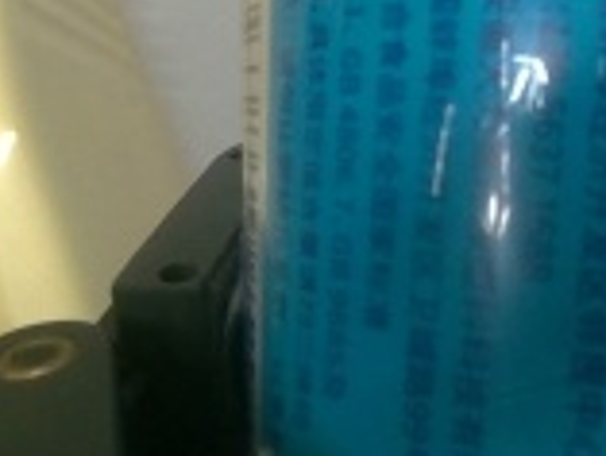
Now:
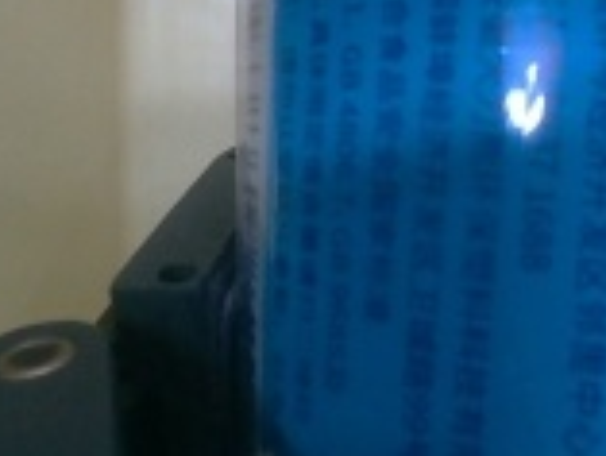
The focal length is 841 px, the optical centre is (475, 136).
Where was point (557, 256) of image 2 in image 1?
moved
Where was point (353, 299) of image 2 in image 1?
moved
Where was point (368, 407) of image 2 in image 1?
moved
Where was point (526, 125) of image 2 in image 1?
moved
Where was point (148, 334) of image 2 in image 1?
on the gripper
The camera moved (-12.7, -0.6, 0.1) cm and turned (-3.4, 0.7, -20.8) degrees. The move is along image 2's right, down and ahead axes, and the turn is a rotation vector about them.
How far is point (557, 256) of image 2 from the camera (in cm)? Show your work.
In image 1: it moved, so can't triangulate
Depth by eye ≈ 5.5 cm
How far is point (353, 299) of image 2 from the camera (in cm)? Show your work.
In image 1: it moved, so can't triangulate
Depth by eye ≈ 6.0 cm
